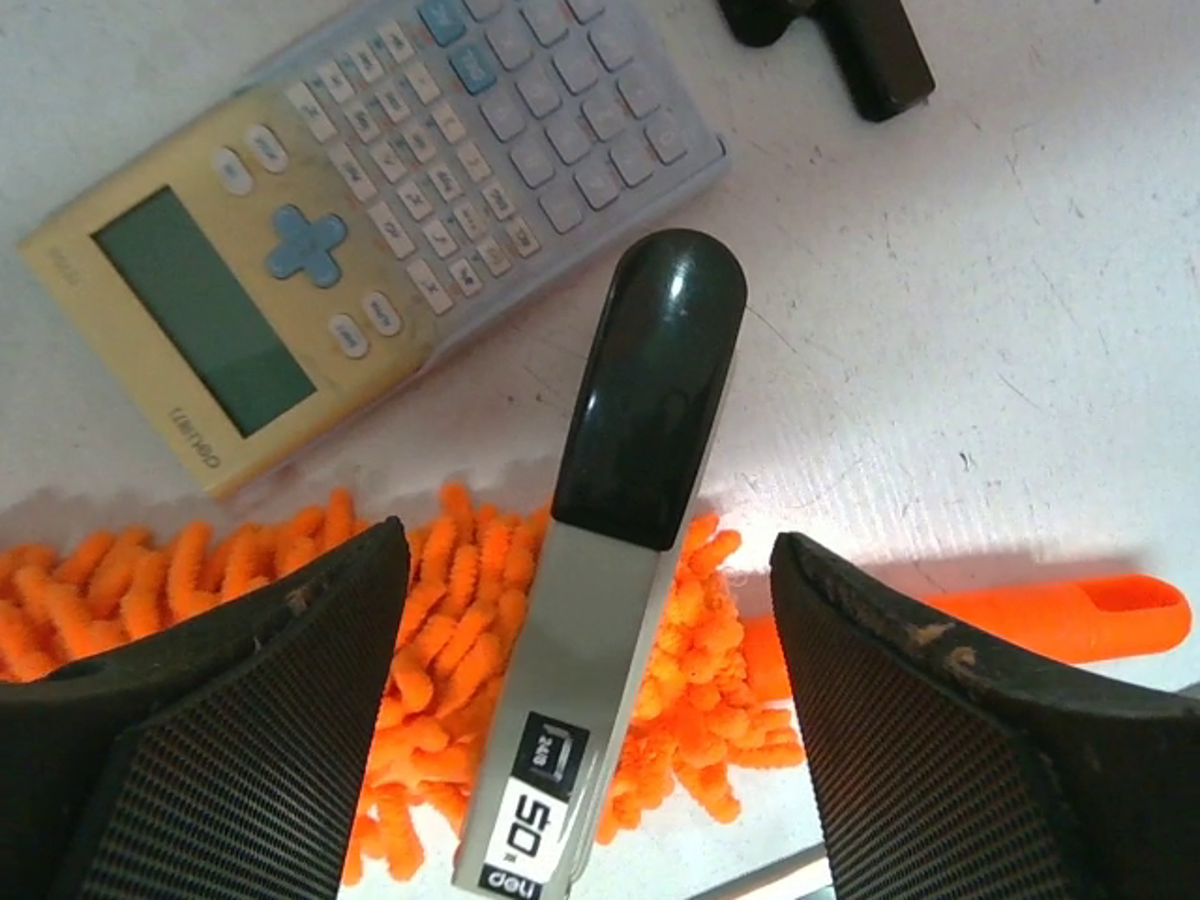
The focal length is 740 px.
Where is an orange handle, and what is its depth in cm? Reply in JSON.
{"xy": [1094, 619], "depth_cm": 21.2}
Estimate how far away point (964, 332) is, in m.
0.22
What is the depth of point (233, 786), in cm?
8.0
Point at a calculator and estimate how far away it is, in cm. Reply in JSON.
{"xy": [422, 164], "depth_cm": 18.0}
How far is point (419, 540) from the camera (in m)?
0.20
